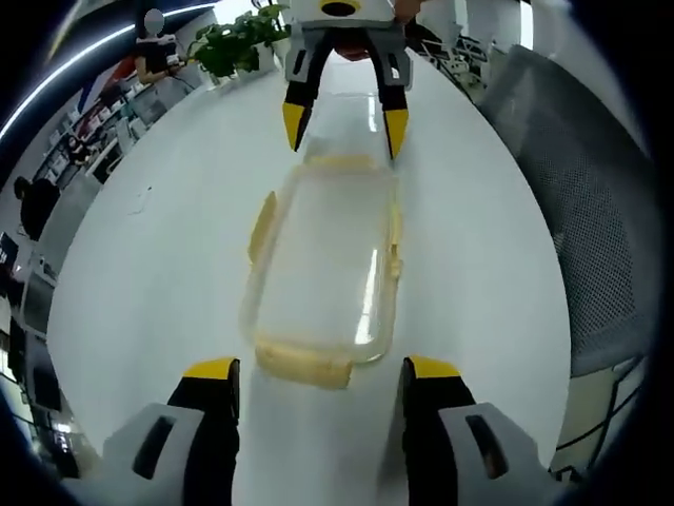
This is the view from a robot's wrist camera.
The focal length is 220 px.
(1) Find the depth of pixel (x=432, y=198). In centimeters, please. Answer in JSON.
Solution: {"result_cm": 18.5}
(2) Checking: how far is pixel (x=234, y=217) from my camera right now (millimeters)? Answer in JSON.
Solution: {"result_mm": 216}
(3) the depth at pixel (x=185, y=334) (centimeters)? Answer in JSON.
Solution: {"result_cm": 16.3}
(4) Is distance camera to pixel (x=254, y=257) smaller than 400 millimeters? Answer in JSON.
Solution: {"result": true}
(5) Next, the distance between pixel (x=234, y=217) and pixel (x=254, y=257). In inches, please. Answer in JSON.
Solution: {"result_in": 2.5}
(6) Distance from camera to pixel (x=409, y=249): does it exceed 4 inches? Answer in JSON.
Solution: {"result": true}
